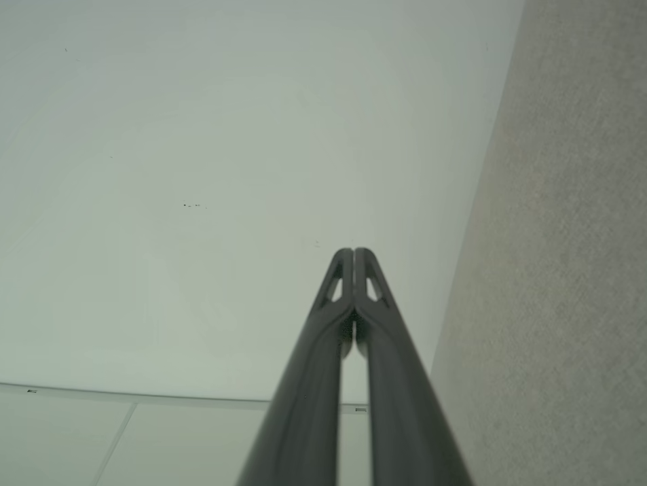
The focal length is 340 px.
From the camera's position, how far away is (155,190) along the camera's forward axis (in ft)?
2.015

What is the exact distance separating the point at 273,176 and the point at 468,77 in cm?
35.4

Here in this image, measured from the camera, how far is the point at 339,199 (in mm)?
600

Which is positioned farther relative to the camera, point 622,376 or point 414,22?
point 414,22

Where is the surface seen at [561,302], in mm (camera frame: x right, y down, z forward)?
(150, 38, 196)

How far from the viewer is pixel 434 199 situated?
1.912 ft

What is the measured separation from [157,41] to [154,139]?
0.483 feet

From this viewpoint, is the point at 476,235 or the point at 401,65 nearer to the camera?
the point at 476,235

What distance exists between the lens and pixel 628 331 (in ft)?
0.475

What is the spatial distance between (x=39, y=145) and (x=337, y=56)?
52.7cm

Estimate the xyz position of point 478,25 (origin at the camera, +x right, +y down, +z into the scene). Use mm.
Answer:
(221, -311, 446)

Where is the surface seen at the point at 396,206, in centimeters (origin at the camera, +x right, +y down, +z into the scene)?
(13.3, -6.6, 59.5)

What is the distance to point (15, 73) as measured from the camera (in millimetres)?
525

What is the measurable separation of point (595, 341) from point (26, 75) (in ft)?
2.542

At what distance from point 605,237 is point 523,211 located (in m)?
0.088

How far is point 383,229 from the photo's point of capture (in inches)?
24.35

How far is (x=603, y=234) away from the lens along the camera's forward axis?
0.160 metres

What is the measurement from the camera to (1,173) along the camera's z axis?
2.033 ft

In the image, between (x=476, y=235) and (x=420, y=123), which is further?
(x=420, y=123)

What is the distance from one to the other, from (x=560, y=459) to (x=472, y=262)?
0.687ft

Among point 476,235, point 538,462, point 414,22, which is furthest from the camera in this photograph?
point 414,22

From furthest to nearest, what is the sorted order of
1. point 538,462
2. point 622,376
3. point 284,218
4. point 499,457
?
point 284,218 > point 499,457 > point 538,462 > point 622,376

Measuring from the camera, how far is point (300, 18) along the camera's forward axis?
1.550 feet
